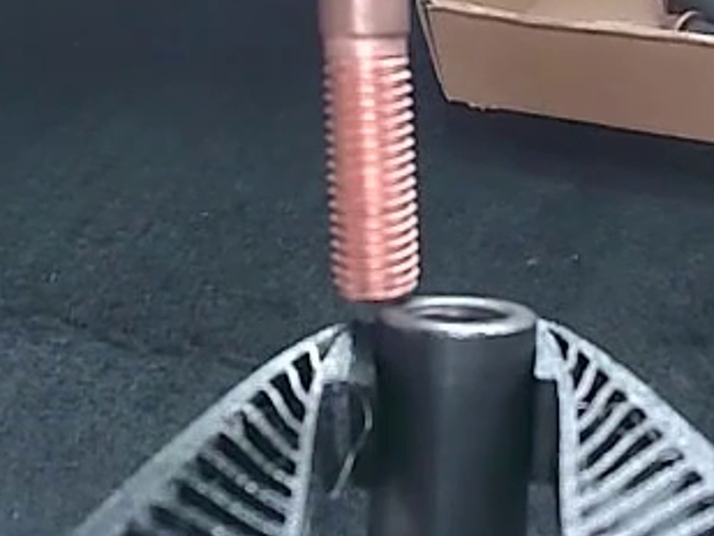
Let me know the depth of the sleeve at 456,458. [centimetres] -> 12.2
Depth check: is pixel 264,329 in front of pixel 153,109 from the camera's point of view? Return a boolean. -> true
I'd like the distance from the camera to pixel 280,317. [centimetres] -> 30.6
